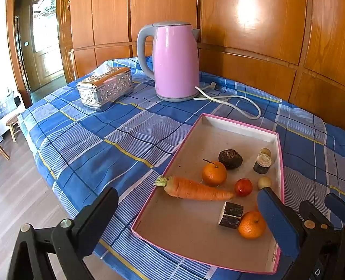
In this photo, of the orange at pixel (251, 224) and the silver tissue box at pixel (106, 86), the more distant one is the silver tissue box.
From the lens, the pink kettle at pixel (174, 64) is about 439 millimetres away.
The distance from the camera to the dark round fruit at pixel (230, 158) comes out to 278 millimetres.
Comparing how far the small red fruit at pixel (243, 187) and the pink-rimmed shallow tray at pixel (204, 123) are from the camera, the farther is the pink-rimmed shallow tray.
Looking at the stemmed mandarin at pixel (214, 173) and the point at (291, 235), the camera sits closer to the point at (291, 235).
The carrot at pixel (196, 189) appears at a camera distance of 225 millimetres.
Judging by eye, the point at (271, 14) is 345 millimetres from the camera.
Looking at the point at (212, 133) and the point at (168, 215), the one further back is the point at (212, 133).
